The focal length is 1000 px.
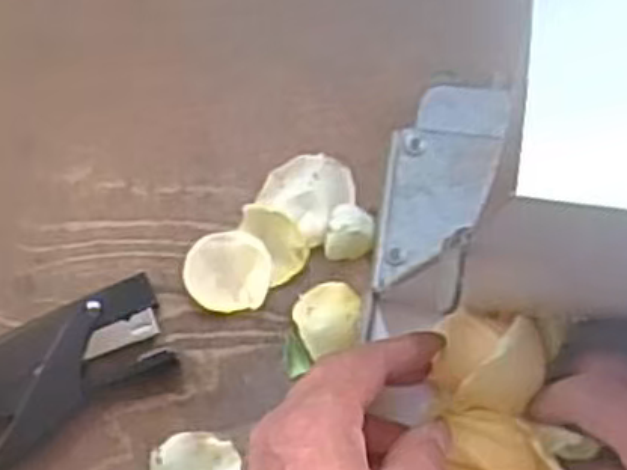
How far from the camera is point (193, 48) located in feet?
1.729

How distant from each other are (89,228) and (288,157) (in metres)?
0.108

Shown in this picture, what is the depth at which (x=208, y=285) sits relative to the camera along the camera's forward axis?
1.671 feet

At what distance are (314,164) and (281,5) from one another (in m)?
0.086

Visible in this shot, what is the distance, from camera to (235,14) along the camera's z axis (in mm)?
532

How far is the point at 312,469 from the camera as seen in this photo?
0.383 metres

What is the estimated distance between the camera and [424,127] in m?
0.507

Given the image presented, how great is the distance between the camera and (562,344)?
0.462m

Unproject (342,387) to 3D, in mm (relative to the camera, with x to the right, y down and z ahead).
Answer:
(10, 61, 406)

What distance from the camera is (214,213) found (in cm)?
51.7

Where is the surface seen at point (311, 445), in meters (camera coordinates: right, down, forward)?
(-0.002, 0.081, 0.389)

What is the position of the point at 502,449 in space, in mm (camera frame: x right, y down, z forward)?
(78, 92, 451)

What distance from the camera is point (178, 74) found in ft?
1.722

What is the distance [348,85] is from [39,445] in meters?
0.241

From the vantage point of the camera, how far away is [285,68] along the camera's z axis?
20.87 inches
